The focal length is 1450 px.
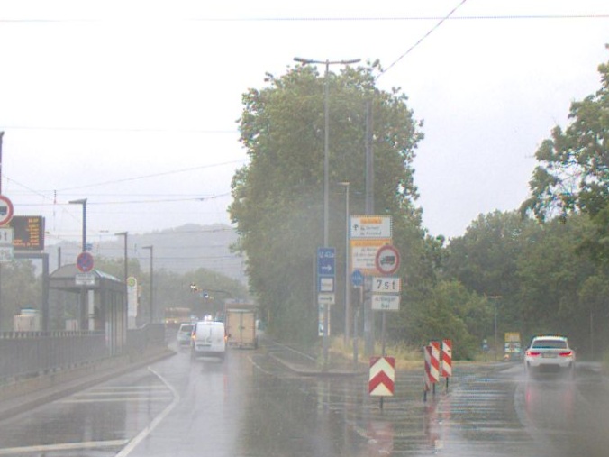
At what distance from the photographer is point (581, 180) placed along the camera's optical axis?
6559cm

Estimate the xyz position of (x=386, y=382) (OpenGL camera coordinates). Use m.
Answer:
(1.65, -2.98, -29.37)

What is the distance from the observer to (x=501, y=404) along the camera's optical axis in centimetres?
2910

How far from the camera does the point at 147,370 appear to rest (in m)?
28.6

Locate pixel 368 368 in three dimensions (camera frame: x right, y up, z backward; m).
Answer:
(1.28, -2.70, -29.36)

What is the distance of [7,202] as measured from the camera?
92.9 feet

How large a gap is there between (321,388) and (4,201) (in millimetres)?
7190

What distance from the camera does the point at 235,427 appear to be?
29110 millimetres

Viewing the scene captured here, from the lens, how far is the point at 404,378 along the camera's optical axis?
96.3 feet

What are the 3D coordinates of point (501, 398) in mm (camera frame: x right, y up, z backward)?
(3936, -3257, -29113)

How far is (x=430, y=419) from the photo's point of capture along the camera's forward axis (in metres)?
33.5

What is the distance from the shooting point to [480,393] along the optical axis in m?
29.0

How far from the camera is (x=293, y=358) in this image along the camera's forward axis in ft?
96.2
